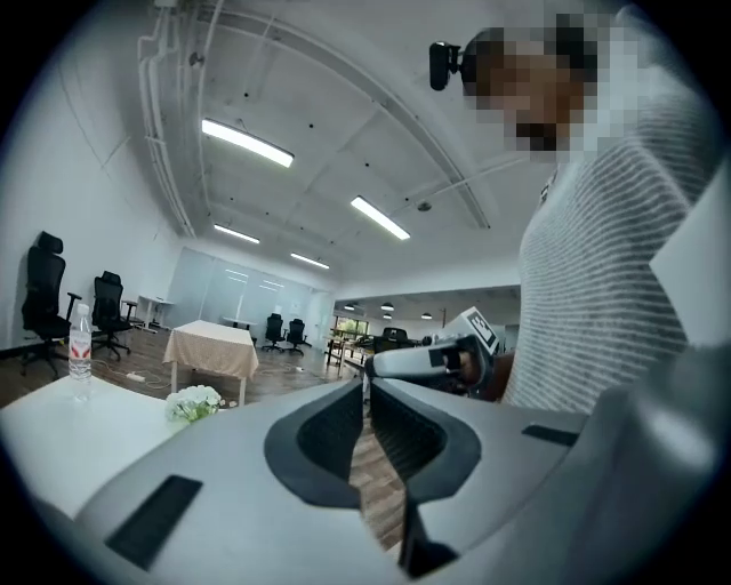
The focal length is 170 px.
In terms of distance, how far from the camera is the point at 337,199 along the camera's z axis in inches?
126.97

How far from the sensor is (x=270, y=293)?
4762 millimetres

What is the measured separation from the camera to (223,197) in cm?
321.3

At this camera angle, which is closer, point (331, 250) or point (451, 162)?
point (451, 162)

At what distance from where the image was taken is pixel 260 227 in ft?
14.079

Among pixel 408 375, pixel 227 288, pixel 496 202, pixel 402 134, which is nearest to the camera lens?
pixel 408 375

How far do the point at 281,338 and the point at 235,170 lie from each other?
14.244ft

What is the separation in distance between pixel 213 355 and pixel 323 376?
2.152 meters

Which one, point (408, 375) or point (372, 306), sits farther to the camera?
point (372, 306)

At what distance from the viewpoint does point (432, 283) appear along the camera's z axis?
343.6 cm

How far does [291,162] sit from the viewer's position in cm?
240.6

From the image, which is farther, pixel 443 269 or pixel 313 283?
pixel 313 283

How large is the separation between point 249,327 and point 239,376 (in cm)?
360.1

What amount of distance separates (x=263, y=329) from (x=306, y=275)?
84.45 inches

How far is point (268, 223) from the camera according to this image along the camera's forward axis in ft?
13.447

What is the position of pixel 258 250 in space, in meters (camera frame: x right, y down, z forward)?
(-3.240, -1.262, 4.598)

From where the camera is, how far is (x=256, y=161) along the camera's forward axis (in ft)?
7.694

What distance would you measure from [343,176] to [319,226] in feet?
5.958

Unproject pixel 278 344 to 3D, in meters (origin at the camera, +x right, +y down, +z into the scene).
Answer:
(-2.624, 1.527, 4.658)

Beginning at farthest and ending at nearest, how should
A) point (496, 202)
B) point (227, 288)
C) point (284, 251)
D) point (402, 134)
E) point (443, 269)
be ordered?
point (284, 251)
point (227, 288)
point (443, 269)
point (496, 202)
point (402, 134)

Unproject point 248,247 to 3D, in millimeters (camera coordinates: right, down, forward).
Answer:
(-3489, -1343, 4414)

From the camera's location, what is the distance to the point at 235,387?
5.905ft

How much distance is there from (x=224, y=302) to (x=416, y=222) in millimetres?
5239
